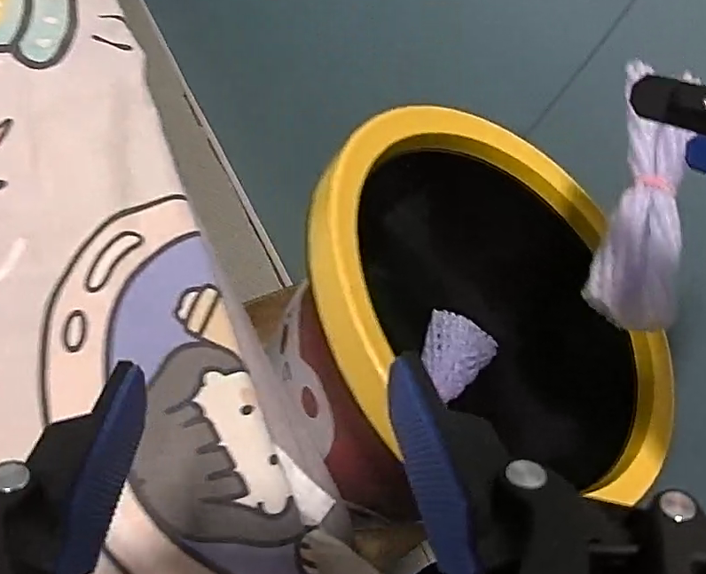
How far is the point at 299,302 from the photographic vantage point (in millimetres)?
328

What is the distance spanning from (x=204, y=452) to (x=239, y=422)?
0.023 metres

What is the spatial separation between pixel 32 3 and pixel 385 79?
0.424 m

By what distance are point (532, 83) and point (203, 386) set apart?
1.393 feet

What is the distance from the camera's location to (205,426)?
23.5 cm

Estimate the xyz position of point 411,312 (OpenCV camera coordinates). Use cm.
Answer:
(4.9, 2.2, 45.6)

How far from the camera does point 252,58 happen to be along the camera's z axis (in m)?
0.836

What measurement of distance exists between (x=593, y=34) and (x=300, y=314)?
0.366m

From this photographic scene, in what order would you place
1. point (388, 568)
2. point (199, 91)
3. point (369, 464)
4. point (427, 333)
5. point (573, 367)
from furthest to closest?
1. point (199, 91)
2. point (427, 333)
3. point (573, 367)
4. point (369, 464)
5. point (388, 568)

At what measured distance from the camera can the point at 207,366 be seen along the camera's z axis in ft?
0.829

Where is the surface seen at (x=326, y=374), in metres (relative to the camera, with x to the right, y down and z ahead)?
(-0.013, 0.046, 0.282)

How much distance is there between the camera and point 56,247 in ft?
0.800

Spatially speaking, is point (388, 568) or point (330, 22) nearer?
point (388, 568)

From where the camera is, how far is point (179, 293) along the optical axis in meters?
0.269

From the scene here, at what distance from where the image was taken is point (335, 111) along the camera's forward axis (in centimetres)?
72.0

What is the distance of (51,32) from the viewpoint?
0.317 metres

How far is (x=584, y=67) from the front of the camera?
0.444 m

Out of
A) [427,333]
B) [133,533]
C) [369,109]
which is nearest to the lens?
[133,533]

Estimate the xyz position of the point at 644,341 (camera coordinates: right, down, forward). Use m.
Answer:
(0.208, 0.042, 0.348)

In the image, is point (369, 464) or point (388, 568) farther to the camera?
point (369, 464)

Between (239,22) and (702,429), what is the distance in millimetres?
889

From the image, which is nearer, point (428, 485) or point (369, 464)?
point (428, 485)

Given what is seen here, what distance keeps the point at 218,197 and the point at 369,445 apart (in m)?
0.751
